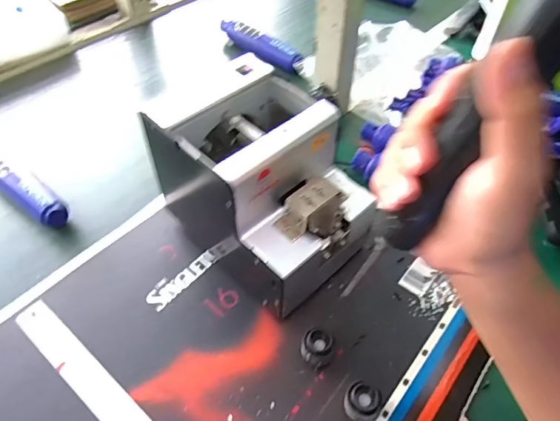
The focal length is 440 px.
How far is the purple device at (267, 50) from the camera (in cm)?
70.0
